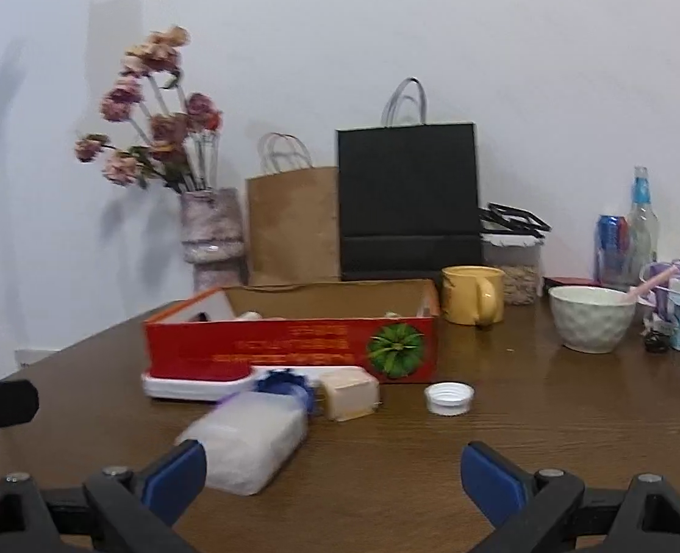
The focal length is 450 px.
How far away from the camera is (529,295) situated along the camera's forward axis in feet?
2.54

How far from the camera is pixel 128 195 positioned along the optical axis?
105.9 cm

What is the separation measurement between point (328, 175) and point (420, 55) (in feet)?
1.04

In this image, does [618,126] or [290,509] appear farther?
[618,126]

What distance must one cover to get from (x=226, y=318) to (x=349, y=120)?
480mm

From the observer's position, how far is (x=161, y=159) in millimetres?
797

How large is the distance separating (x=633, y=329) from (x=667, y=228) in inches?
13.62

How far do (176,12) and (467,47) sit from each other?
0.69 meters

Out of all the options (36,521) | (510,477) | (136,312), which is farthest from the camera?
(136,312)

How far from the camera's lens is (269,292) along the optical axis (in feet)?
2.31

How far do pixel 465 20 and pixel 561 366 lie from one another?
2.345 feet

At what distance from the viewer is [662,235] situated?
30.30 inches

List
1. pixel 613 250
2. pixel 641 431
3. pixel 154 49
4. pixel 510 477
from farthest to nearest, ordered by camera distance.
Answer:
pixel 613 250 → pixel 154 49 → pixel 641 431 → pixel 510 477

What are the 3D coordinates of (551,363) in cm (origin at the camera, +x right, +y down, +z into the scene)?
(24.9, 9.6, 48.4)

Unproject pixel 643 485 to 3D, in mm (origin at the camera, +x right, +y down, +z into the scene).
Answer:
(64, 41, 71)

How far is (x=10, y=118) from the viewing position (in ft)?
3.70

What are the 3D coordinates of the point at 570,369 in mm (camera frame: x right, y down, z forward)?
(262, 98, 460)

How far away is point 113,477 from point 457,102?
902 millimetres

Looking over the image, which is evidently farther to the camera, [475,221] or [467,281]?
[475,221]

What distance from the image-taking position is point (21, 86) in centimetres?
110.0

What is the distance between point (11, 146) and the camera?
1141 millimetres

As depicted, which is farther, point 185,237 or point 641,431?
point 185,237

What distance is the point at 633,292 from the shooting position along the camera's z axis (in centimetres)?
50.0
